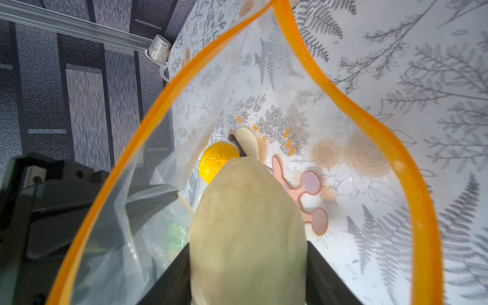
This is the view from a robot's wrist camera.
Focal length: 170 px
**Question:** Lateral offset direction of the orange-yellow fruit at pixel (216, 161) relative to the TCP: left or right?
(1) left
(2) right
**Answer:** (1) left

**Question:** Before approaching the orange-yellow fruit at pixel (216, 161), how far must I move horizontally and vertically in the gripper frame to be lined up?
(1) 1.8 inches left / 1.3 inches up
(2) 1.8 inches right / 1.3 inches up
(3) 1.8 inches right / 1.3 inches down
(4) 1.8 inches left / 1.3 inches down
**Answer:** (4) 1.8 inches left / 1.3 inches down

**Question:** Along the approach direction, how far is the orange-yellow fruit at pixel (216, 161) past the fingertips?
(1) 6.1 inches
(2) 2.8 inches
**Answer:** (1) 6.1 inches

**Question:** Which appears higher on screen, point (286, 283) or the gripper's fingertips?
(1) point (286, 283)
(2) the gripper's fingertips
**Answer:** (2) the gripper's fingertips

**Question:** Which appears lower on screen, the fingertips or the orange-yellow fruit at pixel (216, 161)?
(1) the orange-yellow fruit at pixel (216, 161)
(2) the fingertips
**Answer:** (2) the fingertips

